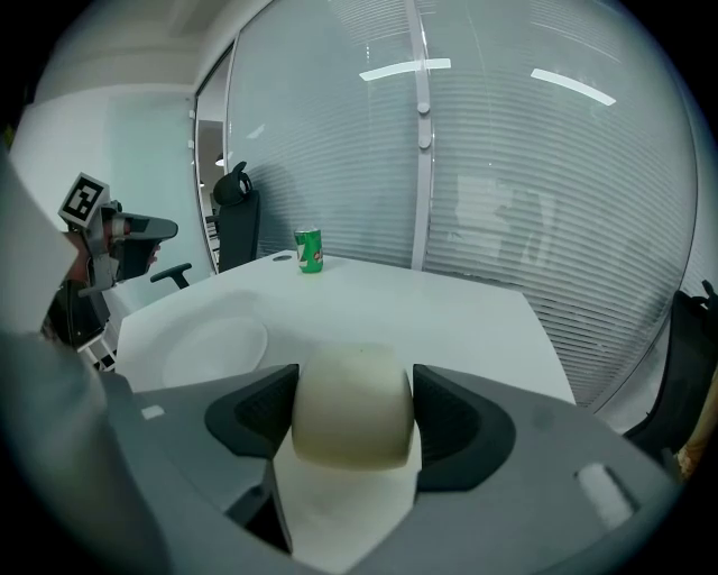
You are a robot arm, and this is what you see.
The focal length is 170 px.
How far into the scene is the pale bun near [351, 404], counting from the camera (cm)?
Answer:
6.2 cm.
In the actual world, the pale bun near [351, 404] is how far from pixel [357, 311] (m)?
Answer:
0.218 m.
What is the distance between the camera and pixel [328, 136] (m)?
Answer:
0.451 m.
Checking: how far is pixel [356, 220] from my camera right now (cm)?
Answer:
53.7 cm.
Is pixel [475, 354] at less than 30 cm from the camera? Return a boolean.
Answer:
True
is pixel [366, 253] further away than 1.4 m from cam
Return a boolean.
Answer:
False
